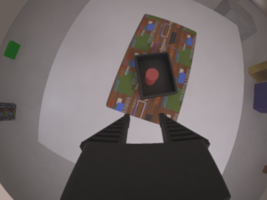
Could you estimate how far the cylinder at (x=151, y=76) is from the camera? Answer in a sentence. Along the camera's viewing axis, the cylinder at (x=151, y=76) is 26.6 cm out.
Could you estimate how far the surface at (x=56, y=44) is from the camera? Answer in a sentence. Along the camera's viewing axis, the surface at (x=56, y=44) is 116.8 cm out.
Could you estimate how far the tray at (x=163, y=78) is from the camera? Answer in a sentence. Along the camera's viewing axis, the tray at (x=163, y=78) is 32.8 cm out.
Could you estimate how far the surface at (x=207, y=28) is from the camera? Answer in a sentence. Along the camera's viewing axis, the surface at (x=207, y=28) is 33.8 cm out.
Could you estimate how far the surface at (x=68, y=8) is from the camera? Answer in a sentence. Along the camera's viewing axis, the surface at (x=68, y=8) is 121.9 cm out.
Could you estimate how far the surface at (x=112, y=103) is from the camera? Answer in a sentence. Along the camera's viewing axis, the surface at (x=112, y=103) is 33.1 cm out.
